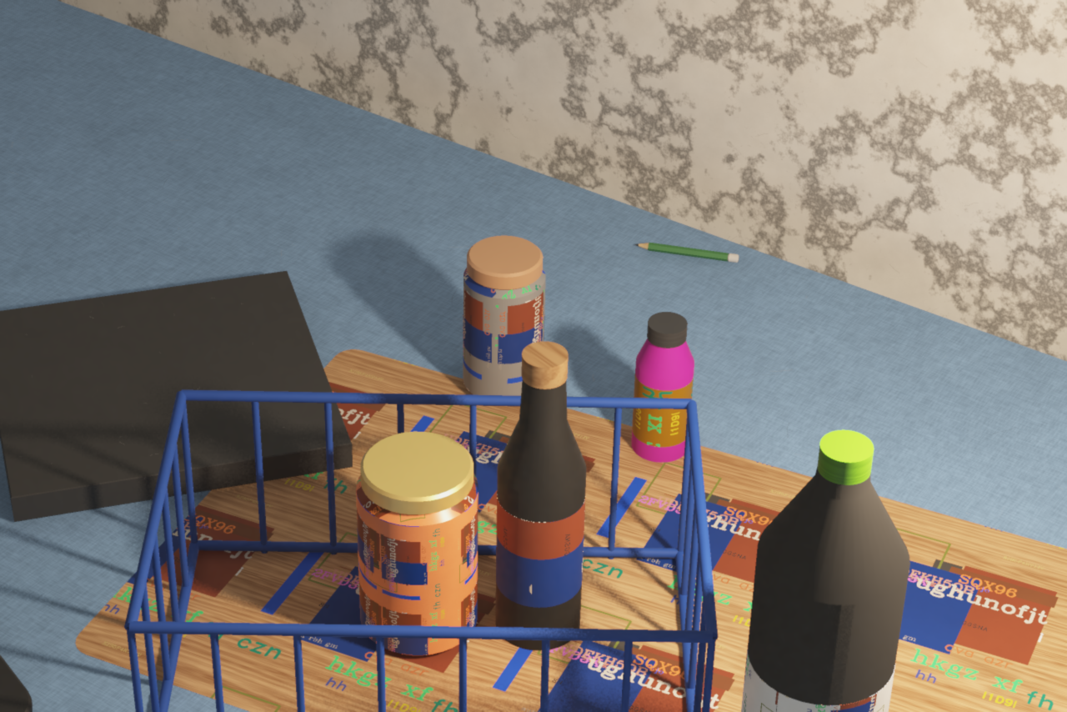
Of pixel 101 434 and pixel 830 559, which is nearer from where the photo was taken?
pixel 830 559

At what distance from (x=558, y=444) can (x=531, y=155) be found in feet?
2.445

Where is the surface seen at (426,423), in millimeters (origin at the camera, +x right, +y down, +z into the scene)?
(-85, 53, 1798)

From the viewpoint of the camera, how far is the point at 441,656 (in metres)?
1.577

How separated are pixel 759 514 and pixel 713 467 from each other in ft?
0.215

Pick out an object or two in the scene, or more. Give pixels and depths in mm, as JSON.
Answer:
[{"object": "pencil", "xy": [689, 252], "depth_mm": 2002}, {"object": "jar", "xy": [501, 313], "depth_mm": 1762}]

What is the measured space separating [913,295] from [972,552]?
0.393 m

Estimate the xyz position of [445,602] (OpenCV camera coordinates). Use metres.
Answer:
(-0.060, 0.168, 1.548)

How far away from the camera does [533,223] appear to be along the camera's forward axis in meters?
2.047

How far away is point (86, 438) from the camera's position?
1.734m

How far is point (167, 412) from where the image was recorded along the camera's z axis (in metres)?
1.763

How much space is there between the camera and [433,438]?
5.080ft

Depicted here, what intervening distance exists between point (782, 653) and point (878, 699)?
0.071m

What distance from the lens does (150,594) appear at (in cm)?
162.5

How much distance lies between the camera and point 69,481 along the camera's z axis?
1.691 metres

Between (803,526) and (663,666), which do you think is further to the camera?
(663,666)

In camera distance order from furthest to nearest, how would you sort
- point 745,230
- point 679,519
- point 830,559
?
point 745,230 → point 679,519 → point 830,559

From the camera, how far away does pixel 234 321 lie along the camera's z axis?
6.127ft
